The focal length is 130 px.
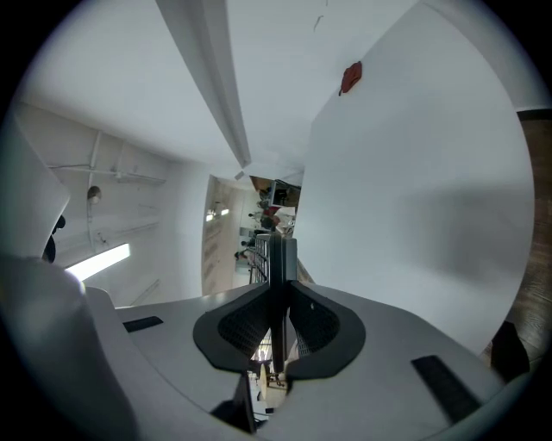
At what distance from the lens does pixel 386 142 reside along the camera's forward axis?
0.783 feet

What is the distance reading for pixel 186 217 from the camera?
2.071 metres

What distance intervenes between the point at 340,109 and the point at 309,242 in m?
0.645

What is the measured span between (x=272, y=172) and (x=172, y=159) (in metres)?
1.845

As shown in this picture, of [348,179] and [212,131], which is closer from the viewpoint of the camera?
[348,179]

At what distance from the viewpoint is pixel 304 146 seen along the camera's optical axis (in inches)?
49.19

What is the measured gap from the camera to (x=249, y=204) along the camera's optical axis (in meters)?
5.693

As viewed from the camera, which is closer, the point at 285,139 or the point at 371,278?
the point at 371,278

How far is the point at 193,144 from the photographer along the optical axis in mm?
1137

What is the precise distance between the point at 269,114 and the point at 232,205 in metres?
5.103

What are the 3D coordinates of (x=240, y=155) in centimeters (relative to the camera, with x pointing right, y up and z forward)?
(-54.0, 88.2, 166.9)

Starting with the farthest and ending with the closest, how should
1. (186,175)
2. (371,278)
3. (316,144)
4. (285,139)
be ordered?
(186,175), (285,139), (316,144), (371,278)

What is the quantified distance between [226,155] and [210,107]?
91.0 cm

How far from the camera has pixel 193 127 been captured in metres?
0.800

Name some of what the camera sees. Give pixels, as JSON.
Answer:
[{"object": "calculator", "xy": [279, 259]}]

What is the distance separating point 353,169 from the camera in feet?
1.227

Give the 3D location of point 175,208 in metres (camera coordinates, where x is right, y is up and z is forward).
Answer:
(-1.894, 0.180, 2.016)

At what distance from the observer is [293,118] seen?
0.815 m
